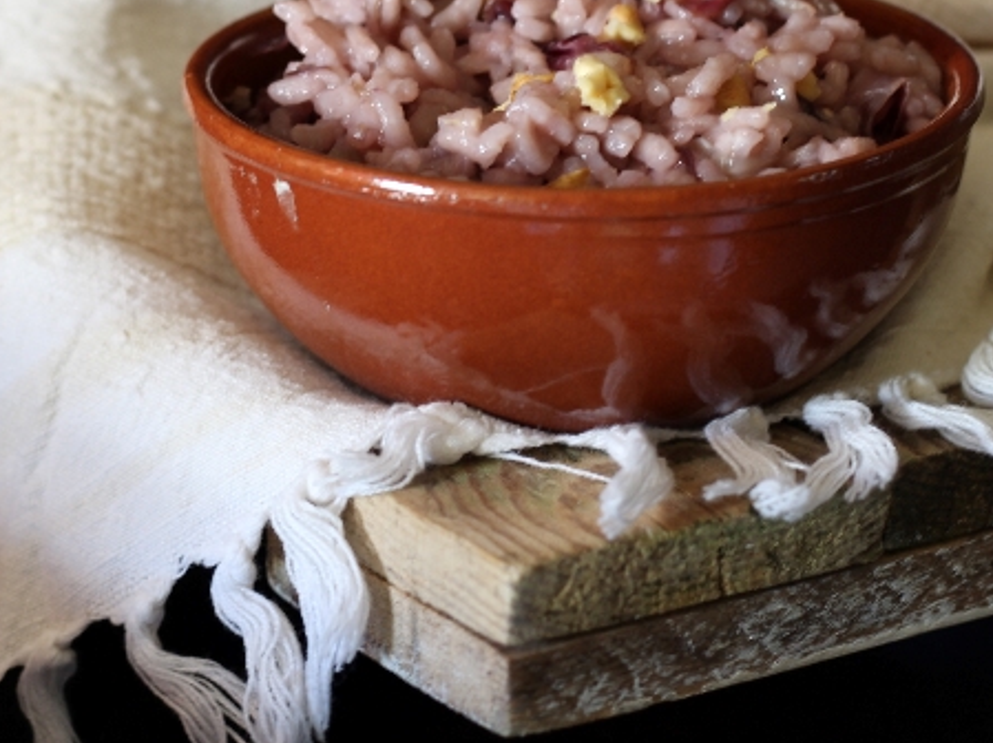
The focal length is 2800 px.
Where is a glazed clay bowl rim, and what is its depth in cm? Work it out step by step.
Location: (609, 200)
Edges: (197, 127), (967, 133)
Apparent span = sqrt((967 - 197)**2 + (133 - 127)**2) = 770 px
Actual span ~ 12.7 cm
Depth = focal length * actual span / apparent span = 2800 * 12.7 / 770 = 46.2 cm
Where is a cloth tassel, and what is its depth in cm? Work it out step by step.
Location: (330, 545)
Edges: (312, 730), (419, 407)
Apparent span = sqrt((419 - 312)**2 + (730 - 407)**2) = 340 px
Actual span ~ 5.7 cm
Depth = focal length * actual span / apparent span = 2800 * 5.7 / 340 = 46.9 cm
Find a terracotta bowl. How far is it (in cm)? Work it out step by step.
Location: (578, 262)
Edges: (226, 248), (923, 262)
Apparent span = sqrt((923 - 226)**2 + (262 - 248)**2) = 697 px
Actual span ~ 11.7 cm
Depth = focal length * actual span / apparent span = 2800 * 11.7 / 697 = 47.0 cm
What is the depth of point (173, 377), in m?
0.506
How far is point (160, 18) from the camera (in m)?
0.606
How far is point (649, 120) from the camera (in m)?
0.472
